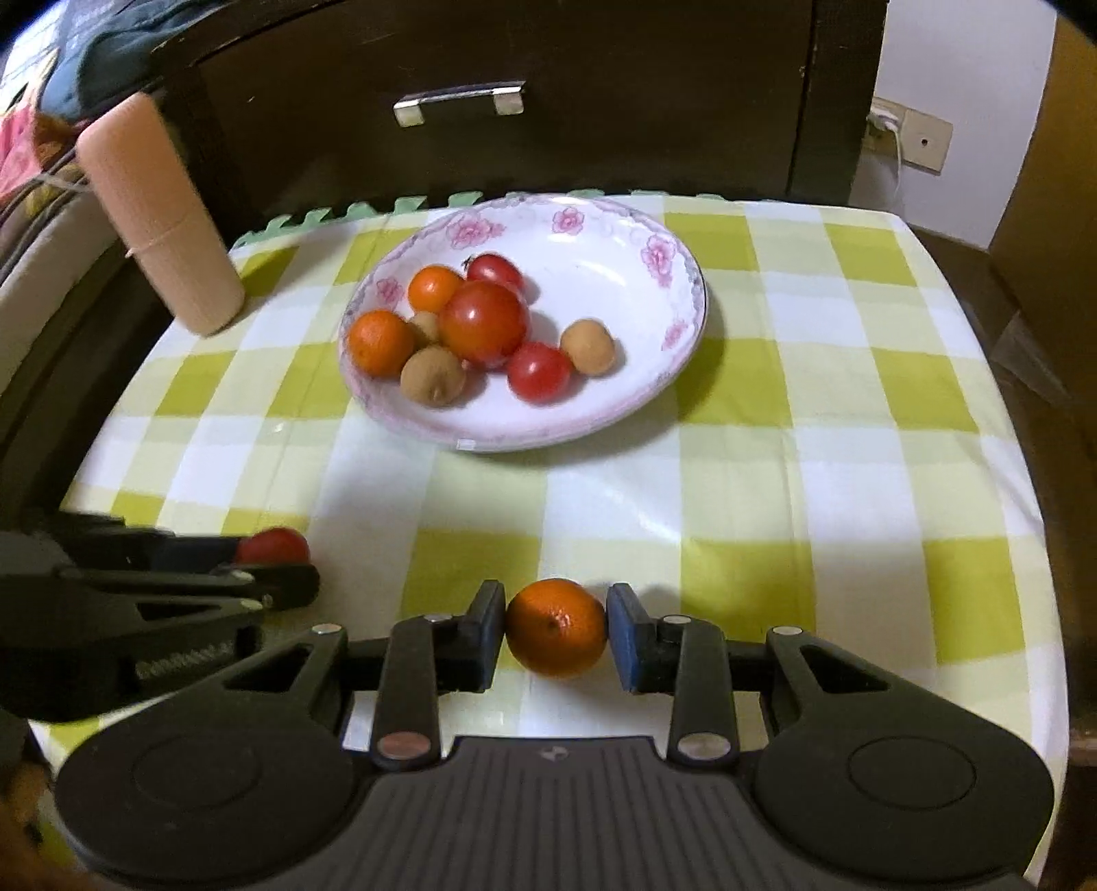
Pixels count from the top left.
### Does the small red tomato at pixel (539, 372) come in narrower than 4.5 cm? Reply YES or NO.
YES

### I need the image direction: is the small red tomato at pixel (539, 372) up or down from the orange at pixel (554, 623) in this shot?
Up

### In this wrist-camera image, is the small red tomato at pixel (539, 372) closer to the camera than the orange at pixel (554, 623) or farther from it?
Farther

